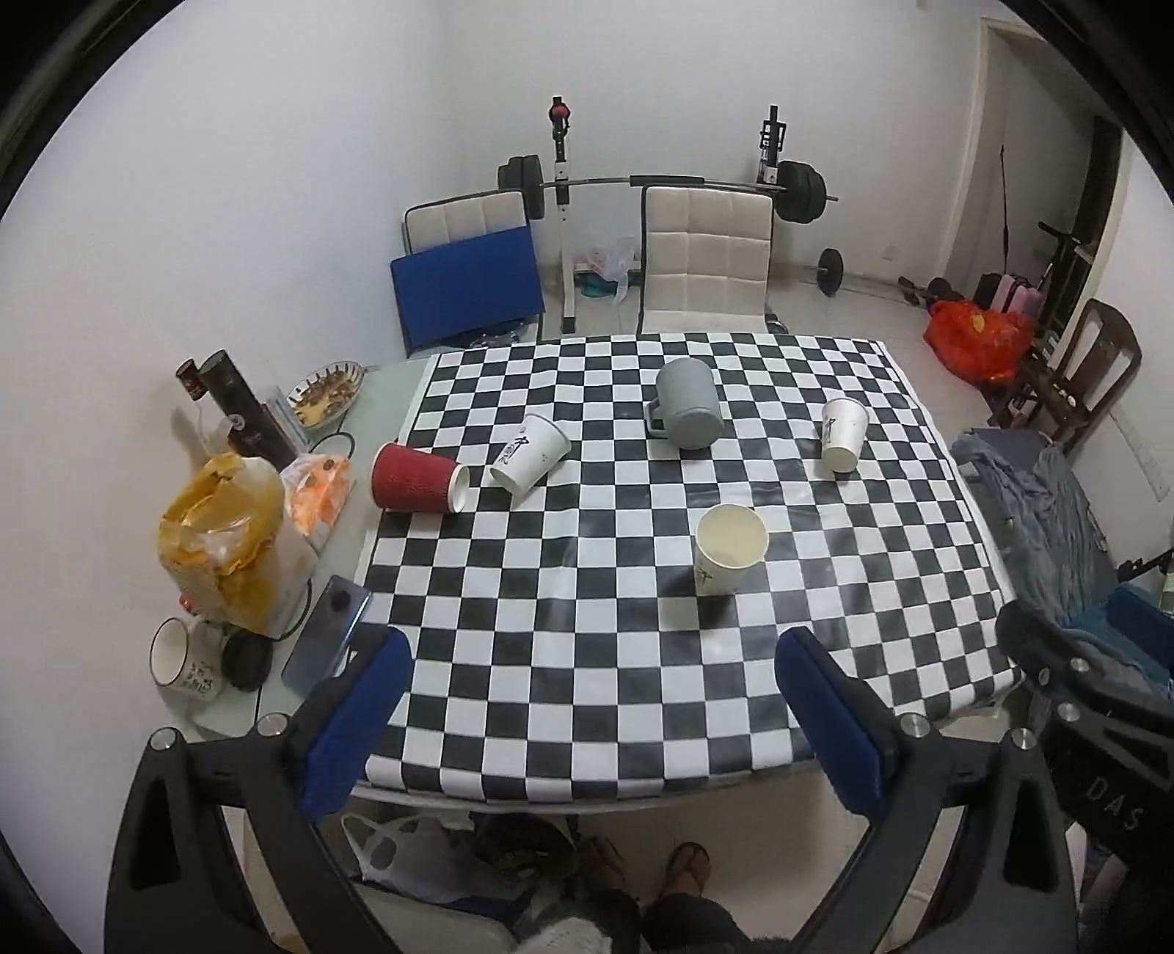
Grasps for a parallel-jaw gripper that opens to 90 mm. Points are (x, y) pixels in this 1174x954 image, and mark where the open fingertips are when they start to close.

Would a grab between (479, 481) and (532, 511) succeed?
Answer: No

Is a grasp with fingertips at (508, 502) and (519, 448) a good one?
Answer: No

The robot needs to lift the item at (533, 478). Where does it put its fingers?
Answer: [[499, 449], [555, 473]]

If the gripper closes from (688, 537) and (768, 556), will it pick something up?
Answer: Yes

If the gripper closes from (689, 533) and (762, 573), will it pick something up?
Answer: Yes

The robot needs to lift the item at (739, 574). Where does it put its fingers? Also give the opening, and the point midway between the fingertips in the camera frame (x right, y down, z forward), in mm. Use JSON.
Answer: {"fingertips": [[688, 534], [767, 565]], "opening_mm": 90, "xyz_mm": [140, 53, 451]}

